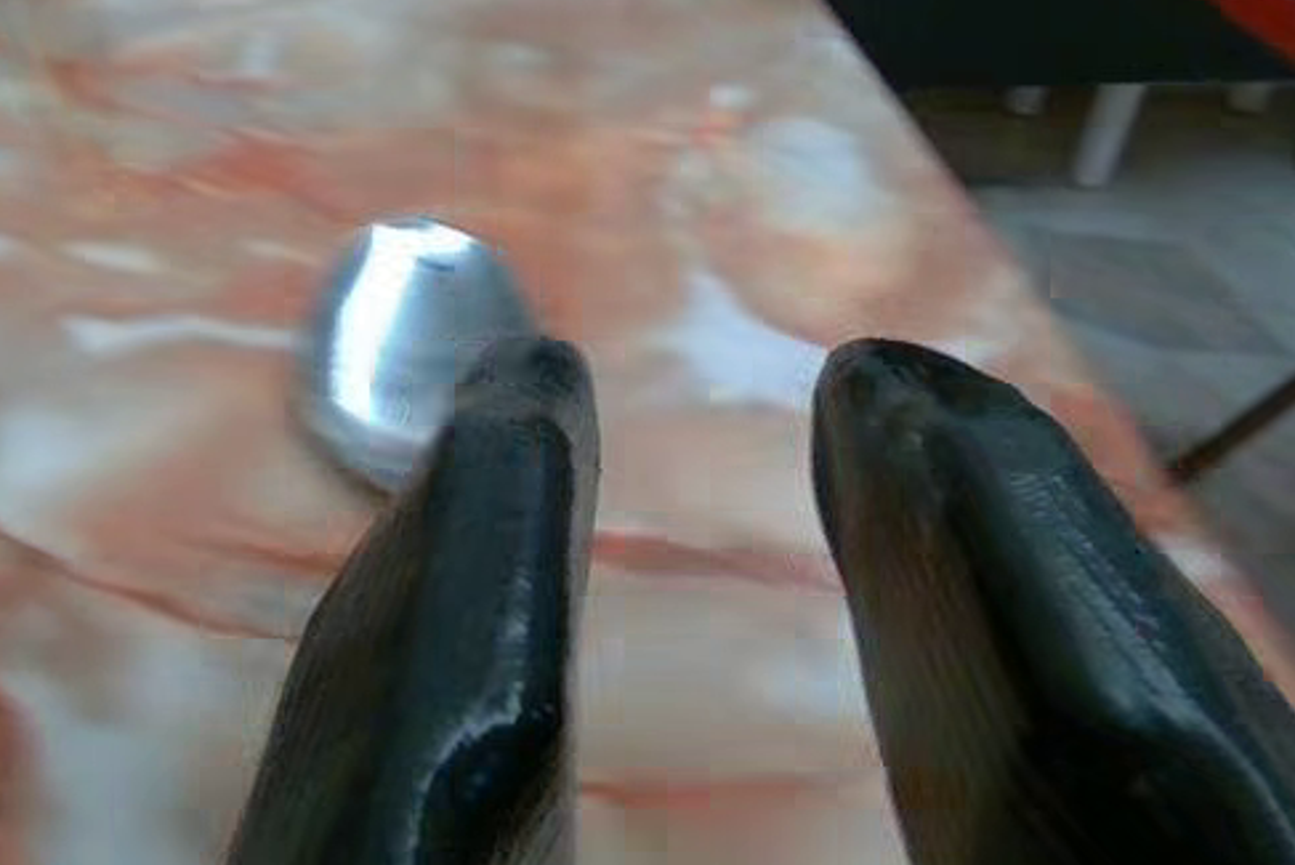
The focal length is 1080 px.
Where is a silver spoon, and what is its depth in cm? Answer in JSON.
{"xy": [418, 294], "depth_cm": 18.4}
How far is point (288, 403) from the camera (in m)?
0.193
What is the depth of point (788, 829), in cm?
13.1
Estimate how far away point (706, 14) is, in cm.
32.6
